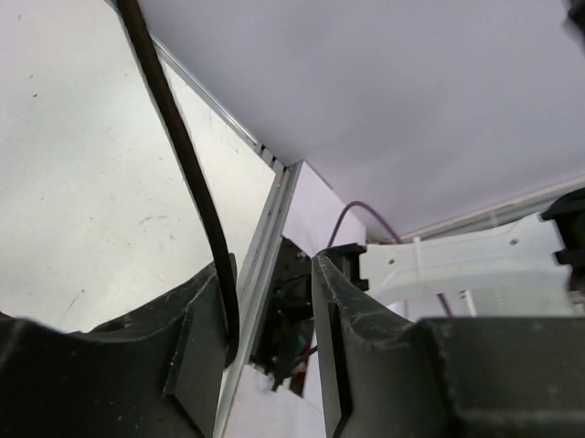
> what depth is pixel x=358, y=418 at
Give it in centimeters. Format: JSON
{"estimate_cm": 6.7}
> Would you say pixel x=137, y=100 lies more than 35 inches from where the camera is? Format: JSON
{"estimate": false}
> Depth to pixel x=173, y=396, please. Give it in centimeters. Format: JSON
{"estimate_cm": 7.5}
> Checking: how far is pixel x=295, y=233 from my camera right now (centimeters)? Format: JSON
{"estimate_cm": 60.2}
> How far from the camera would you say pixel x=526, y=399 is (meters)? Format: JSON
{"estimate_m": 0.030}
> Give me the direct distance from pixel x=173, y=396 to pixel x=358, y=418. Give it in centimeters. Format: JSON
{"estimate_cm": 3.8}
